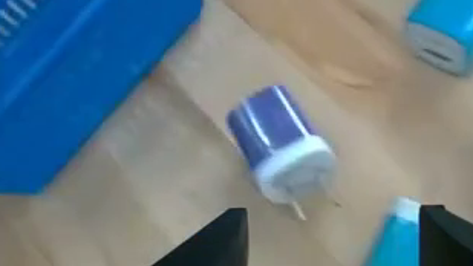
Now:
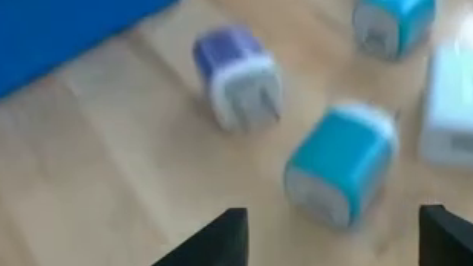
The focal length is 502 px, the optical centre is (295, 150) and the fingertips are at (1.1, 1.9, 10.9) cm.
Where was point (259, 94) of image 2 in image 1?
[312, 177]
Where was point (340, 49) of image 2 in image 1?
[392, 61]
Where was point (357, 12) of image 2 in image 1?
[410, 24]
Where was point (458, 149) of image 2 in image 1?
out of view
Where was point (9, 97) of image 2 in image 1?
[58, 177]
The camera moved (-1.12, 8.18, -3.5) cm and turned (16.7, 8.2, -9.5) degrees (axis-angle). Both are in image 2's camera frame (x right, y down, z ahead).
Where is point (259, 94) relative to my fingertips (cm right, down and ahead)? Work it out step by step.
Same point in image 1: (312, 177)
Lens distortion: small
Corrected for the turn = (312, 177) rotated by (-16.7, -8.2, 9.5) degrees = (221, 327)
Disparity in y = 327 − 94 = 233 px
Pixels from centre = 327 − 150 = 177 px
Depth = (focal length × move down − pixels from centre × move ahead) ÷ disparity = (502 × 8.18 − 177 × (-3.5)) ÷ 233 = (4106.36 − (-619.5)) ÷ 233 = 4725.86 ÷ 233 = 20.3 cm
Right of the camera = (x − centre x) × depth ÷ focal length = (259 − 295) × 20.3 ÷ 502 = -1.5 cm
Down from the camera = (y − centre y) × depth ÷ focal length = (94 − 150) × 20.3 ÷ 502 = -2.3 cm
Offset = (right, down, depth) − fingertips = (-1.5, -2.3, 20.3) − (1.1, 1.9, 10.9) = (-2.6, -4.2, 9.4) cm
Would closing now pinch that exact spot? no
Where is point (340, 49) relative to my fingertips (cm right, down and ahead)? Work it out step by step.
Same point in image 1: (392, 61)
Lens distortion: small
Corrected for the turn = (392, 61) rotated by (-16.7, -8.2, 9.5) degrees = (319, 219)
Disparity in y = 219 − 49 = 170 px
Pixels from centre = 219 − 150 = 69 px
Depth = (focal length × move down − pixels from centre × move ahead) ÷ disparity = (502 × 8.18 − 69 × (-3.5)) ÷ 170 = (4106.36 − (-241.5)) ÷ 170 = 4347.86 ÷ 170 = 25.6 cm
Right of the camera = (x − centre x) × depth ÷ focal length = (340 − 295) × 25.6 ÷ 502 = 2.3 cm
Down from the camera = (y − centre y) × depth ÷ focal length = (49 − 150) × 25.6 ÷ 502 = -5.2 cm
Offset = (right, down, depth) − fingertips = (2.3, -5.2, 25.6) − (1.1, 1.9, 10.9) = (1.2, -7.1, 14.7) cm
Would closing now pinch that exact spot? no
